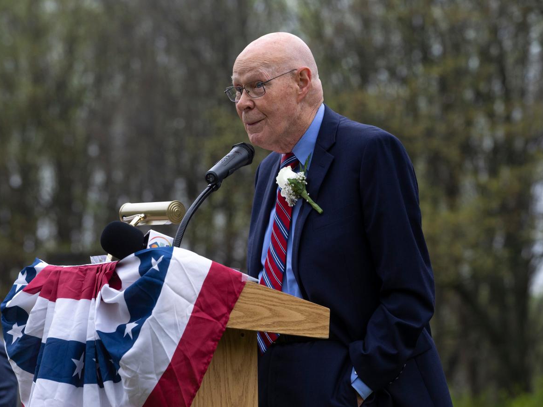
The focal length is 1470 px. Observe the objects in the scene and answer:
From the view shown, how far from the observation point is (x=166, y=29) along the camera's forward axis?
1169 inches

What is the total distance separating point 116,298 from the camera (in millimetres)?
4019

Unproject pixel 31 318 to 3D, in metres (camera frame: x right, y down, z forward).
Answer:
(-0.70, 0.33, 4.26)

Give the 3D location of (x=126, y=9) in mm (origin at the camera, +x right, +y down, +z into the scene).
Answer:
(-3111, -4150, 31405)

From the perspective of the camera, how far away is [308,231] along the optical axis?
16.5 feet

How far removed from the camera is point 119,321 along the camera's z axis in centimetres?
402

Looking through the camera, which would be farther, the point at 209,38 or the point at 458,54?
the point at 209,38

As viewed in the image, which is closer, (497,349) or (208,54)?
(497,349)

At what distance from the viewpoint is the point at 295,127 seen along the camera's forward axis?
17.6ft

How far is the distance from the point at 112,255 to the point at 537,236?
16952 mm

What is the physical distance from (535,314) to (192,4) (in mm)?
9469

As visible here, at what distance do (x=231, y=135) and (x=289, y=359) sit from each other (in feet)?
63.9

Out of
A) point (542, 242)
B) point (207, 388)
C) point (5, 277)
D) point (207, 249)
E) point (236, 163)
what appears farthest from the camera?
point (5, 277)

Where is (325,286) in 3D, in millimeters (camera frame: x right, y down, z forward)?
(180, 276, 4856)

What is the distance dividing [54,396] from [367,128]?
1.72 metres

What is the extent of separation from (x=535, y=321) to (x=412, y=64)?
4.72m

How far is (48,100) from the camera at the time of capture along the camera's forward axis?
107 feet

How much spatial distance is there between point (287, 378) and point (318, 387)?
0.18 metres

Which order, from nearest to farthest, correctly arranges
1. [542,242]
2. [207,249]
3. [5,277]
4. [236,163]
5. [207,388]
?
[207,388], [236,163], [542,242], [207,249], [5,277]

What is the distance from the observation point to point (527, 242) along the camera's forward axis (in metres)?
21.1

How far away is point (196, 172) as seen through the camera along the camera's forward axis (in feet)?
93.8

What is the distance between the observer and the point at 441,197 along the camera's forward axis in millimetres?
22532

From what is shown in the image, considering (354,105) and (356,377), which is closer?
(356,377)
